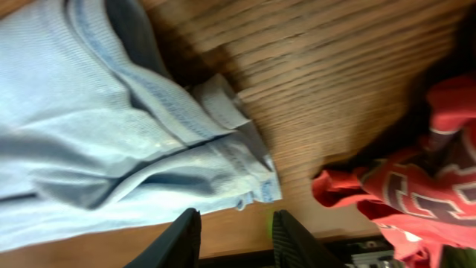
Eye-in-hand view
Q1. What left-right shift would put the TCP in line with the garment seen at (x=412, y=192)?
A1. 0.087 m to the right

